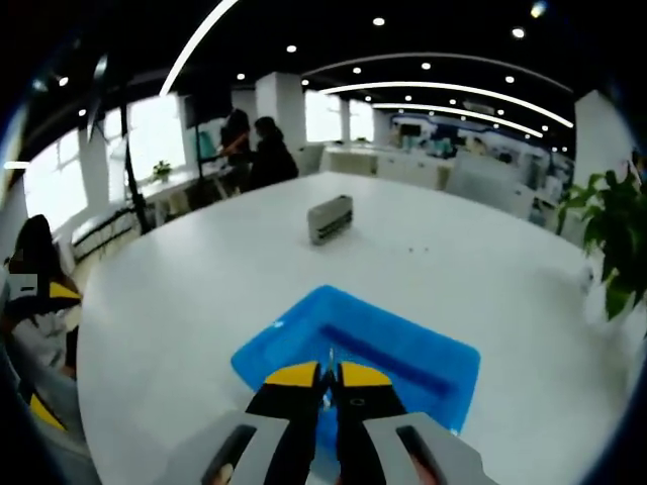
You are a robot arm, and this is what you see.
[request] By what amount is pixel (467, 128) deeper than pixel (496, 189) in meters? Digits only.
[reply] 2.7
[request] In terms of distance to the camera, which is greater: pixel (310, 169) or pixel (505, 225)?
[reply] pixel (310, 169)
[request] Give the 3D distance separating pixel (375, 95) and pixel (387, 336). [meters] Digits only.
[reply] 6.2
[request] For this image, determine the depth of pixel (402, 106). [meters] Digits only.
[reply] 4.5
[request] Work out which of pixel (387, 336) and pixel (375, 95) is closer to the camera.
[reply] pixel (387, 336)
[request] How far would I have to move to get from pixel (402, 106) to pixel (496, 189) in a straight line in meters? Digits only.
[reply] 5.2
[request] Say how far pixel (310, 169) is from pixel (467, 128). [meters] Digits only.
[reply] 4.8
